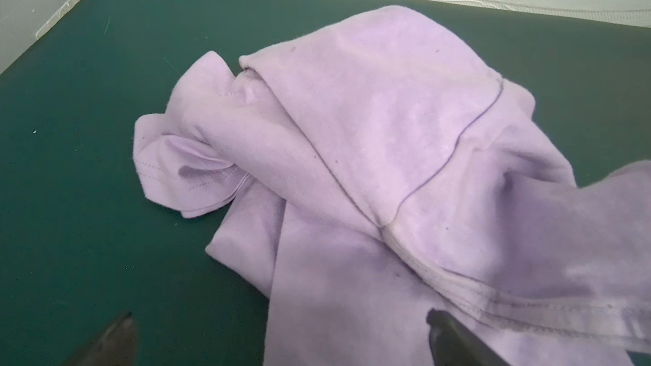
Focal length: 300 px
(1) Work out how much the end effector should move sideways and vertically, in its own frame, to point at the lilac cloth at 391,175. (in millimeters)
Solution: right 50 millimeters, up 23 millimeters
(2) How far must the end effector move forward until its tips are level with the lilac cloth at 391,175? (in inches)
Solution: 2.2 inches
